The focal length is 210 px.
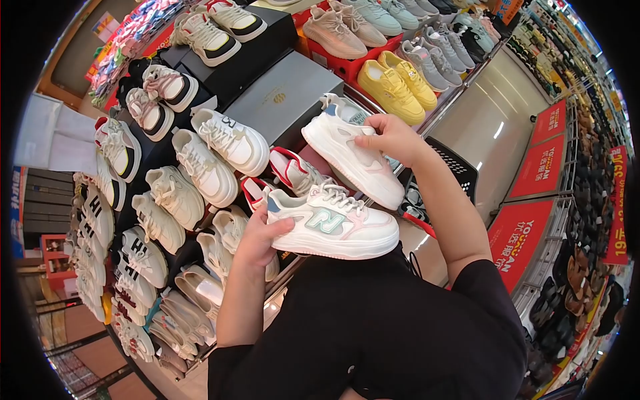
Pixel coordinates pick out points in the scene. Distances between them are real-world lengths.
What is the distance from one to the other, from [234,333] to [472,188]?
1.19 m

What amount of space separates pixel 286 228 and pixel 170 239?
362 millimetres

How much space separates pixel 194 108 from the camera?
418mm

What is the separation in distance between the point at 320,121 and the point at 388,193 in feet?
0.59

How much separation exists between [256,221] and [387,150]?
10.06 inches

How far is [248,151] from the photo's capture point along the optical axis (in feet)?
1.39

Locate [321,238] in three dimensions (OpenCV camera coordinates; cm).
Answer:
(-0.6, 4.7, 32.2)

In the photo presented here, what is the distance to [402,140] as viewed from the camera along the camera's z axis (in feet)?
0.97

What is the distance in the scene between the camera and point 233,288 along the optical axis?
322mm

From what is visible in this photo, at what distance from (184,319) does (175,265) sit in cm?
24.9

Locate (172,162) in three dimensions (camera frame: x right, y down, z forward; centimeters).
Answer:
(-47.6, -14.4, 49.3)

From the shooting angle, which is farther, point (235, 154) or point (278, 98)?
point (278, 98)

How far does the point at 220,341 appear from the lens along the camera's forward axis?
31.2 centimetres

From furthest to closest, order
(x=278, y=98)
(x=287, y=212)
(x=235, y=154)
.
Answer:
1. (x=278, y=98)
2. (x=235, y=154)
3. (x=287, y=212)

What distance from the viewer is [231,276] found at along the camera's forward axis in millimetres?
327

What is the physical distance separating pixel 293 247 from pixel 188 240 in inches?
15.94

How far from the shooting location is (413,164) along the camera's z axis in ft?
1.07

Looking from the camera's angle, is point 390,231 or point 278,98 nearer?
point 390,231

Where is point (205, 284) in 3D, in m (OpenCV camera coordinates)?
(-0.373, 0.235, 0.522)

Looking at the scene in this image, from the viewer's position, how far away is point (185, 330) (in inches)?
21.26

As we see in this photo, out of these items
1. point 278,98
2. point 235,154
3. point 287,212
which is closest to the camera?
point 287,212

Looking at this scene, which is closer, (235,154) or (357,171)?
(357,171)

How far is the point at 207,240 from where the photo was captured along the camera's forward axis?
0.54 meters
